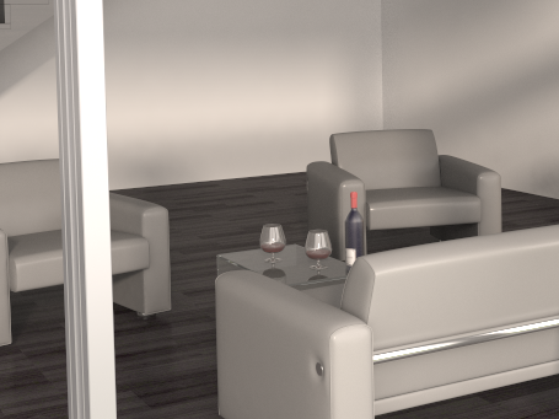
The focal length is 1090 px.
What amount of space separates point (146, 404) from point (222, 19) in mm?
5902

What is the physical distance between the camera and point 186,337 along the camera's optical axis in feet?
16.3

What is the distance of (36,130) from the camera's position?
8958 millimetres

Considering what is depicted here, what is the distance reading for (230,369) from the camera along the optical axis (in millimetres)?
3732

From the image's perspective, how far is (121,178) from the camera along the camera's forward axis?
9.33 m

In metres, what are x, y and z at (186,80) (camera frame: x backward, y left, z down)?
(-9.46, 0.81, -1.12)

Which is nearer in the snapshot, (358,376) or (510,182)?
(358,376)

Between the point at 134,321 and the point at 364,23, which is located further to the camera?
the point at 364,23

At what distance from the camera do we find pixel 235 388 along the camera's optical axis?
3711 millimetres

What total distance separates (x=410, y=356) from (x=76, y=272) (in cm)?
131

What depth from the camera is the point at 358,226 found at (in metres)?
4.91

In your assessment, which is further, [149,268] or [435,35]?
[435,35]

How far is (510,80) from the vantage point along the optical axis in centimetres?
859

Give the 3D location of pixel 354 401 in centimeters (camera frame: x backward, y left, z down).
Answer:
(-315, -21, 54)

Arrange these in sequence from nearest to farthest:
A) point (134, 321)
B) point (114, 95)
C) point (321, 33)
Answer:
point (134, 321) → point (114, 95) → point (321, 33)

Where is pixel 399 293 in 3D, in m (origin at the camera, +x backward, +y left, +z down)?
(-3.21, -0.35, 0.24)

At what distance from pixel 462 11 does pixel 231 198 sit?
252 cm

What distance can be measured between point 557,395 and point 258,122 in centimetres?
607

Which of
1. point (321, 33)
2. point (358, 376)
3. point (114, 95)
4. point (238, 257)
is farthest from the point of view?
point (321, 33)

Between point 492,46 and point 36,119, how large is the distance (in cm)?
376

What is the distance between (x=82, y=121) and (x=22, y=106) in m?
6.91

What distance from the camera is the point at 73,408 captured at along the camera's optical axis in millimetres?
2404

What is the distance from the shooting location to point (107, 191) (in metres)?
2.25
